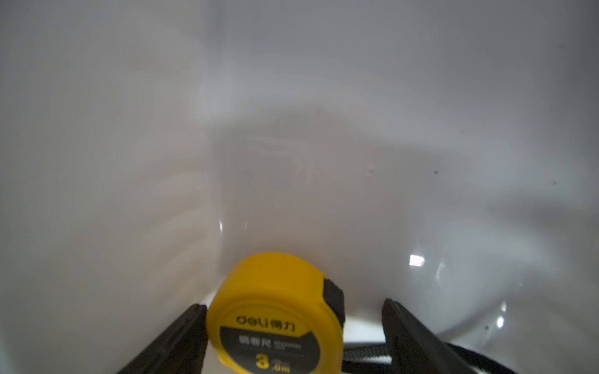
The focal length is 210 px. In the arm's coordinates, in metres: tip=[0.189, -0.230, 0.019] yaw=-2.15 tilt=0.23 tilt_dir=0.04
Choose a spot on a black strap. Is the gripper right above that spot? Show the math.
Black strap: pixel (363, 351)
Where the gripper would land: (296, 313)
Offset right in the picture: about 0.032 m
Offset up in the picture: about -0.023 m
Picture right, in the arm's axes = (cos(yaw), sin(yaw)) = (cos(-2.15), sin(-2.15)) = (-0.547, -0.837)
Picture up, in the arm's axes = (-sin(yaw), cos(yaw)) = (0.837, -0.547)
Move = offset right * picture right + offset up * picture up = 0.032 * (-0.547, -0.837) + (-0.023) * (0.837, -0.547) = (-0.037, -0.014) m
Target = tip + move = (0.189, -0.230) + (-0.037, -0.014) = (0.152, -0.244) m
Distance to move = sqrt((-0.037)^2 + (-0.014)^2) = 0.040 m
Lined up (within 0.02 m)? 0.040 >= 0.02, so no
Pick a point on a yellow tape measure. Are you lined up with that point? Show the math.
Yellow tape measure: pixel (275, 297)
Where the gripper would land: (296, 313)
Offset right in the picture: about -0.005 m
Offset up in the picture: about 0.023 m
Picture right, in the arm's axes = (cos(yaw), sin(yaw)) = (cos(-2.15), sin(-2.15)) = (-0.547, -0.837)
Picture up, in the arm's axes = (-sin(yaw), cos(yaw)) = (0.837, -0.547)
Move = offset right * picture right + offset up * picture up = -0.005 * (-0.547, -0.837) + 0.023 * (0.837, -0.547) = (0.022, -0.008) m
Target = tip + move = (0.189, -0.230) + (0.022, -0.008) = (0.211, -0.238) m
Distance to move = sqrt(0.022^2 + (-0.008)^2) = 0.023 m
Lined up (within 0.02 m)? 0.023 >= 0.02, so no
